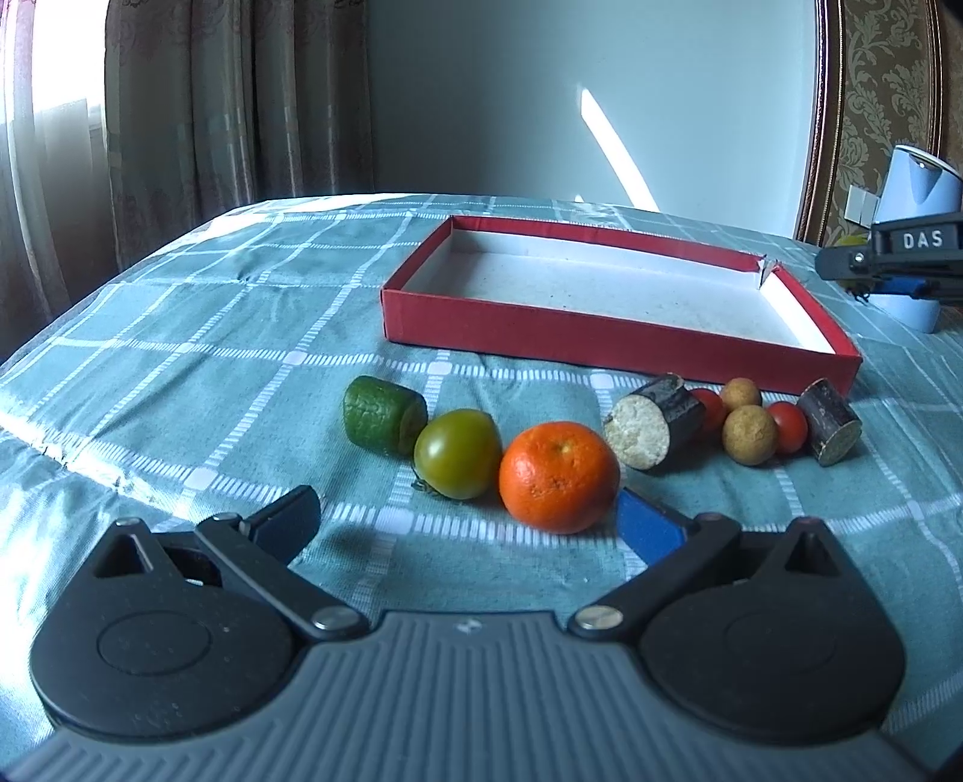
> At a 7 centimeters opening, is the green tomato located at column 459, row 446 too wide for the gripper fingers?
no
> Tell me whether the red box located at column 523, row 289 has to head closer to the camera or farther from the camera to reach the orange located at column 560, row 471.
closer
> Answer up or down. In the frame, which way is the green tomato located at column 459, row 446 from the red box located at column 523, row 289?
down
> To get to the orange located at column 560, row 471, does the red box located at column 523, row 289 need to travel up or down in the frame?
down
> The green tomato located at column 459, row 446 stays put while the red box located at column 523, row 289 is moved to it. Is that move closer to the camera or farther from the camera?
closer
